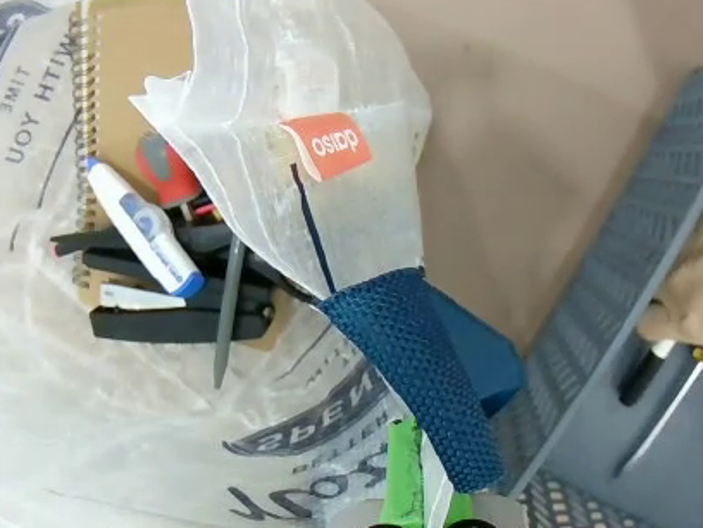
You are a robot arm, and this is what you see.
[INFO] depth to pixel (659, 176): 11.8 in.
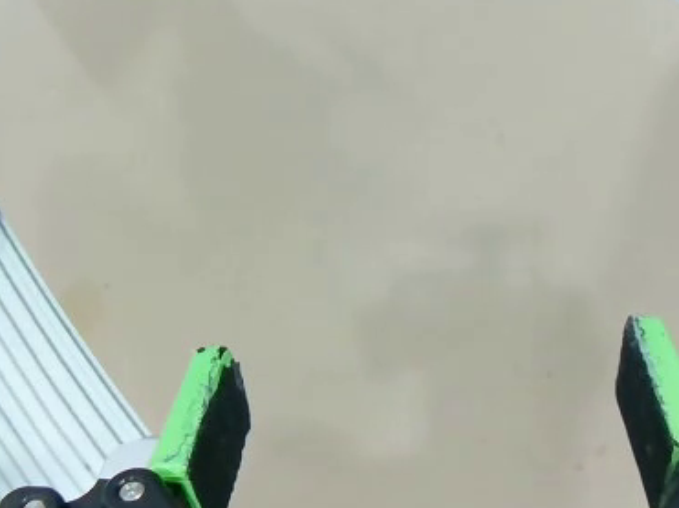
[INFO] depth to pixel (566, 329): 20.4 in.
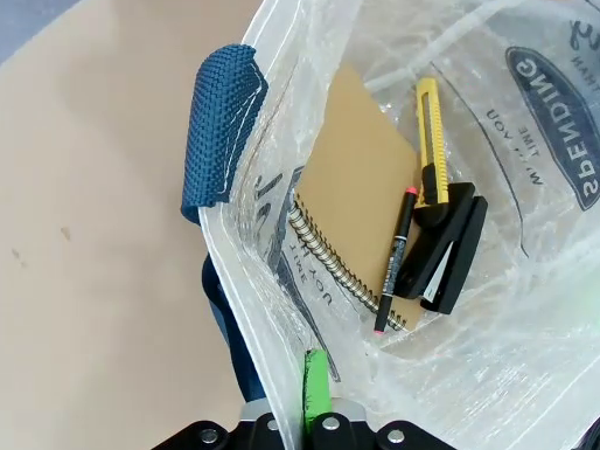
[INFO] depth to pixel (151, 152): 14.1 in.
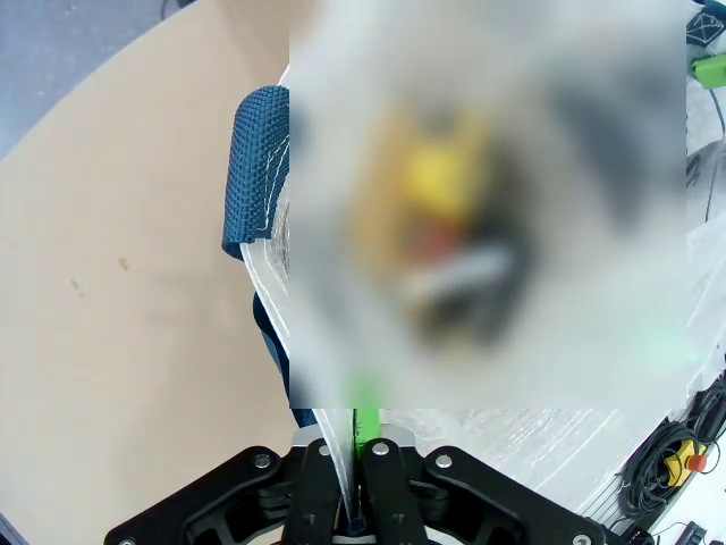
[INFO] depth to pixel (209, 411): 14.1 in.
